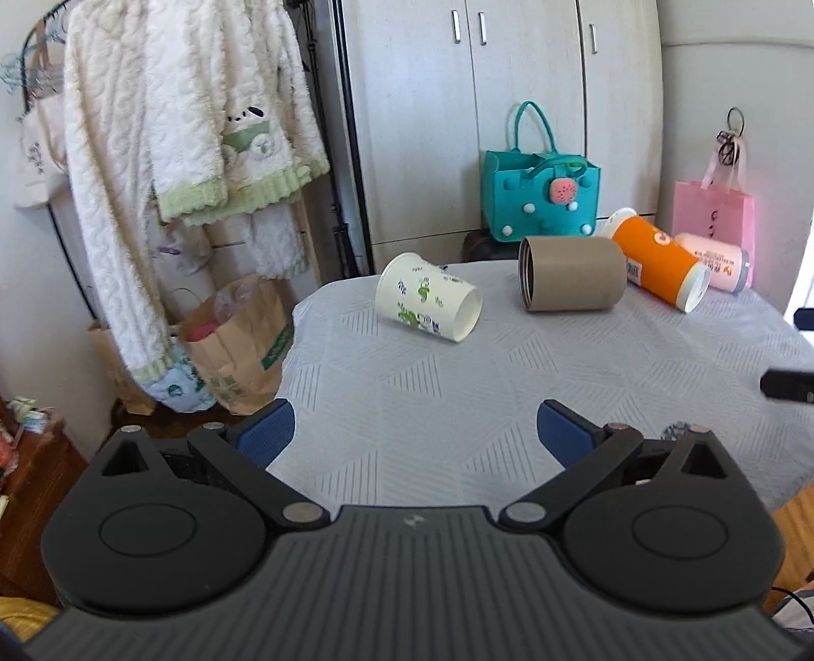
Question: Which way should the gripper drift, left or right, to steer clear of the pink bag at (710, 210)?
Answer: left

Question: Moving a pointer rightward across the image, is the white leaf-print cup at (416, 295) reached after the orange cup at (665, 269)?
Answer: no

Question: From the camera's view, the space between the white leaf-print cup at (416, 295) and the orange cup at (665, 269) lies on which side of the orange cup at (665, 269), right or left?
Answer: left

